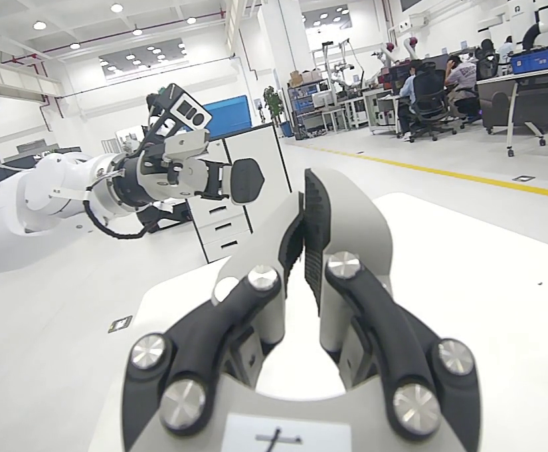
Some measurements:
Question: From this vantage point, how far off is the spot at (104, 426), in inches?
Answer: 15 in

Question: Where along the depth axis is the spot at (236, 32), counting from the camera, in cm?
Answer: 579 cm

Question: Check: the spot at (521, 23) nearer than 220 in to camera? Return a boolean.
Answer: true

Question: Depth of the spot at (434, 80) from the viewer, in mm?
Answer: 4341 mm

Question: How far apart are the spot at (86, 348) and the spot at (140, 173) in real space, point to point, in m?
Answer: 2.28 m

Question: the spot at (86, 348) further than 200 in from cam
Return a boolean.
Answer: false

